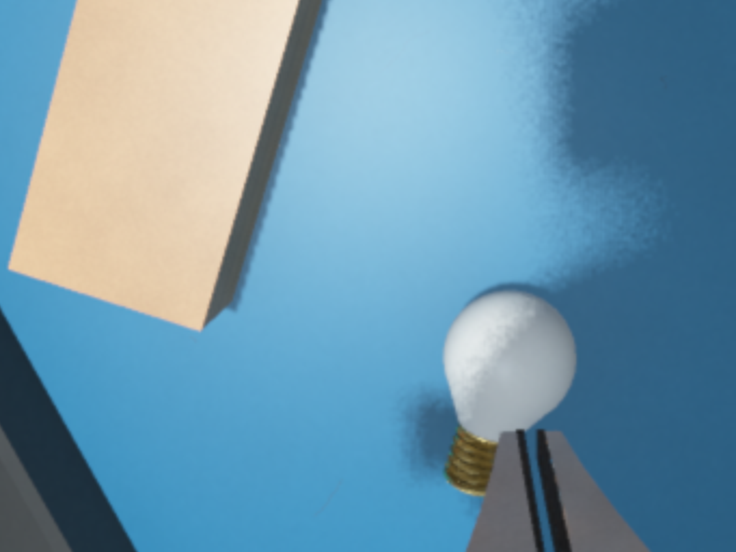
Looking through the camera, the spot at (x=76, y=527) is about 22 centimetres away.
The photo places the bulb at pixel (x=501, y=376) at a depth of 19 centimetres.
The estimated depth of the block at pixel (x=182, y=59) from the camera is 18 centimetres.
